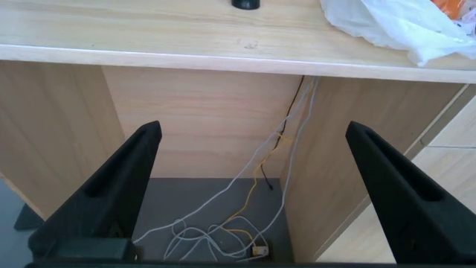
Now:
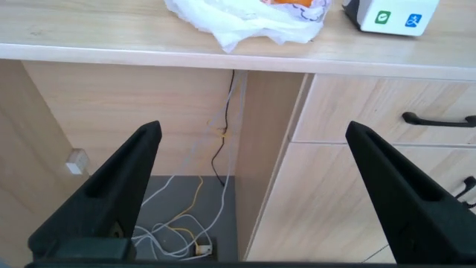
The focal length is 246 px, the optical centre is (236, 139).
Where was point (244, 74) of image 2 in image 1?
[315, 80]
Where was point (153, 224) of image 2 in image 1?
[208, 225]
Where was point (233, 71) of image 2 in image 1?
[302, 77]
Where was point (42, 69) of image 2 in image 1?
[120, 75]
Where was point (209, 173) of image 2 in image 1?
[259, 175]
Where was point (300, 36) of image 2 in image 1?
out of view
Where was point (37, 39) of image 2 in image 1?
[260, 53]
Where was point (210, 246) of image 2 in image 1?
[266, 248]
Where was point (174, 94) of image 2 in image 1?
[241, 99]
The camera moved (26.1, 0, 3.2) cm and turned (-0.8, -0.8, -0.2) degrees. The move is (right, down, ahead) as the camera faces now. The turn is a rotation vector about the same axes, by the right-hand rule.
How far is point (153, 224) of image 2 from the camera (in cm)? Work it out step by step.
Same point in image 1: (208, 225)
Lens distortion: small
Without the rotation = (208, 225) rotated by (0.8, 0.8, 0.2) degrees = (211, 221)
Parallax in x = 211 - 153 = 58 px
Pixels from centre = 211 - 236 = -25 px
Depth = (focal length * move right - pixels from centre * move ahead) / parallax = (246 * 26.1 - (-25) * 3.2) / 58 = (6420.6 - (-80)) / 58 = 6500.6 / 58 = 112.1 cm
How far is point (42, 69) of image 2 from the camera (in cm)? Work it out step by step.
Same point in image 1: (120, 75)
Lens distortion: small
Without the rotation = (120, 75) rotated by (0.8, 0.8, 0.2) degrees = (124, 71)
Parallax in x = 124 - 42 = 82 px
Pixels from centre = 124 - 236 = -112 px
Depth = (focal length * move right - pixels from centre * move ahead) / parallax = (246 * 26.1 - (-112) * 3.2) / 82 = (6420.6 - (-358.4)) / 82 = 6779 / 82 = 82.7 cm
